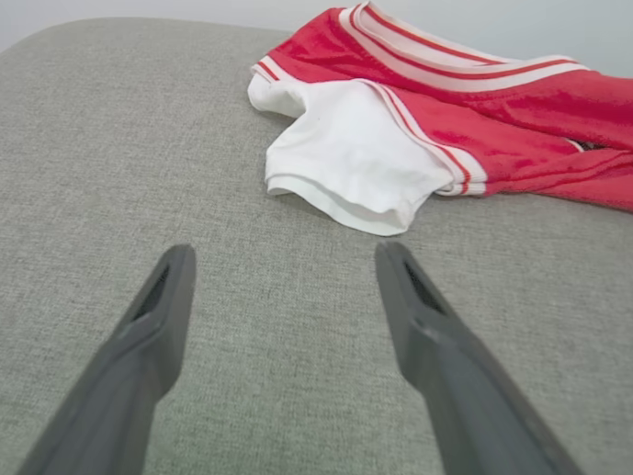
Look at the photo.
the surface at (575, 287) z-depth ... 20 cm
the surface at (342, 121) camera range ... 23 cm
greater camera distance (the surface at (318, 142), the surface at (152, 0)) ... the surface at (152, 0)
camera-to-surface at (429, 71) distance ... 28 cm
